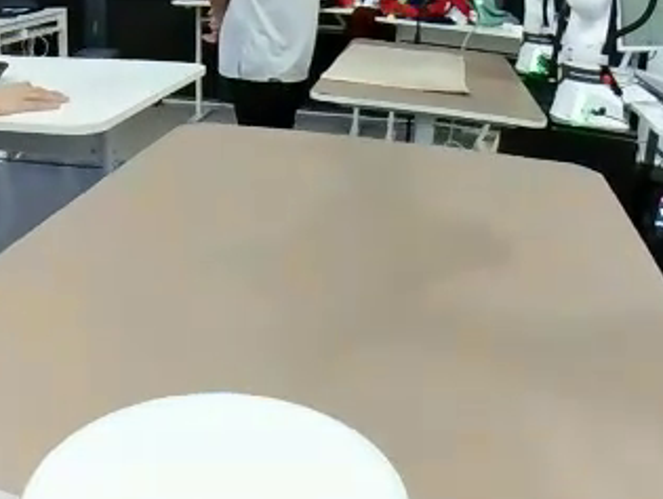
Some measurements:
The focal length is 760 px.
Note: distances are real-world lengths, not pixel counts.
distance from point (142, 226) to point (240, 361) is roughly 0.25 m
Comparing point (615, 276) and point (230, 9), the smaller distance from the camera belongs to point (615, 276).
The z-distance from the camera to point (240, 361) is 0.49 m.
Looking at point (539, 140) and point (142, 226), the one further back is point (539, 140).
